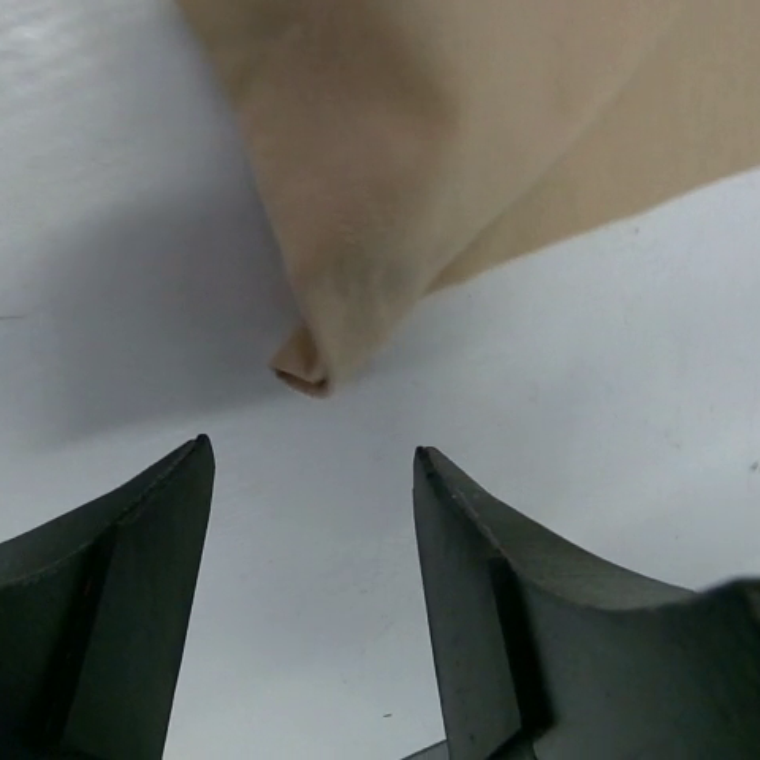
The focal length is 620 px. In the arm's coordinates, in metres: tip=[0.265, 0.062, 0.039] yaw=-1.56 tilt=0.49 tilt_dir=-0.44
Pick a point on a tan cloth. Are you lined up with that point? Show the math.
Tan cloth: pixel (431, 138)
Where the gripper would land: (290, 395)
Offset right in the image: about 0.030 m
Offset up in the image: about 0.071 m
Image right, in the arm's axes = (cos(yaw), sin(yaw)) = (cos(-1.56), sin(-1.56)) = (0.011, -1.000)
Image up, in the arm's axes = (-sin(yaw), cos(yaw)) = (1.000, 0.011)
Move = offset right * image right + offset up * image up = 0.030 * (0.011, -1.000) + 0.071 * (1.000, 0.011) = (0.071, -0.029) m
New position = tip + move = (0.265, 0.062) + (0.071, -0.029) = (0.336, 0.033) m
Distance to move = sqrt(0.071^2 + (-0.029)^2) = 0.077 m
Lined up (within 0.02 m)? 0.077 >= 0.02, so no
